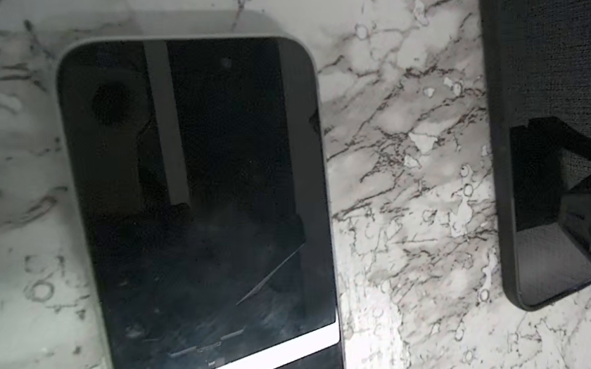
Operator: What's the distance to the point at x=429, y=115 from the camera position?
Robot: about 7.2 inches
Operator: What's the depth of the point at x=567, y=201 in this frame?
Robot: about 6.7 inches
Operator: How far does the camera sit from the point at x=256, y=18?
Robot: about 6.1 inches
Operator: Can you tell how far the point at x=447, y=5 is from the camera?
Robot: about 7.1 inches
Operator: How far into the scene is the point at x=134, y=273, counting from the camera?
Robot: about 5.6 inches
